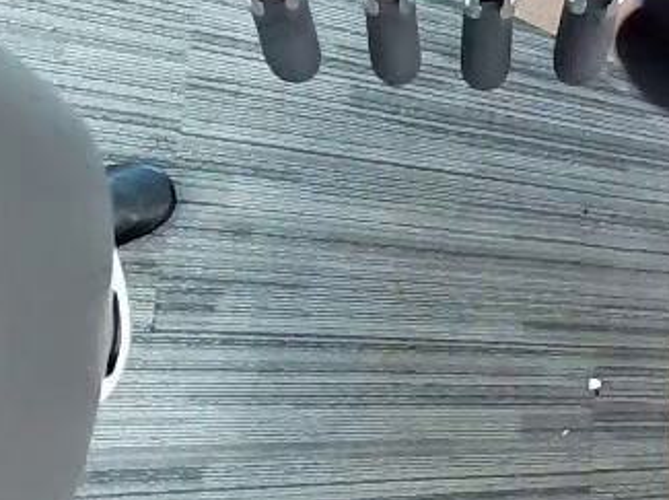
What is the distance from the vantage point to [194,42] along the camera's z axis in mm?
605

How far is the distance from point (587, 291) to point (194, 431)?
427 mm

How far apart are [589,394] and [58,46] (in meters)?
0.630

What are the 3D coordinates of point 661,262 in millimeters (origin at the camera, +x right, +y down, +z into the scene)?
(398, 18, 707)

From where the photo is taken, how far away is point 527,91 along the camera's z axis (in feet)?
2.212

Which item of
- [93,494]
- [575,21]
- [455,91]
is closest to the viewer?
[575,21]

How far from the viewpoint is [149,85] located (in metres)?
0.597

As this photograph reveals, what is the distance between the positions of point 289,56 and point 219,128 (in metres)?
0.447

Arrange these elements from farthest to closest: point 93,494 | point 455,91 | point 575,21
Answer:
point 455,91 → point 93,494 → point 575,21

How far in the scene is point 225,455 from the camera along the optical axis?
0.603m

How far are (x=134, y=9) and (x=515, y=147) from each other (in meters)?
0.400

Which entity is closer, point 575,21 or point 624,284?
point 575,21

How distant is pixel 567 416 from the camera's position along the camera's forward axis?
0.676m

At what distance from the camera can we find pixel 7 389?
0.140m

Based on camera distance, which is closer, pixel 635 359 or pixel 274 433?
pixel 274 433

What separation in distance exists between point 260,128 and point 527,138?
29.2 cm

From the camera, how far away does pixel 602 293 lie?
0.688 m

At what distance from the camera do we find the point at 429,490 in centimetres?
64.1

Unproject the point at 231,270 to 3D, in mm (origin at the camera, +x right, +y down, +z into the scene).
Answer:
(-90, 17, 607)

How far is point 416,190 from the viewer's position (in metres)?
0.645

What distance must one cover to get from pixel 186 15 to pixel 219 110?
0.093m

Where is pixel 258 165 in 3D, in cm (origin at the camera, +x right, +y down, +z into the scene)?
(-7.0, -8.1, 61.4)

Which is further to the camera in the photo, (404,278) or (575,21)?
(404,278)
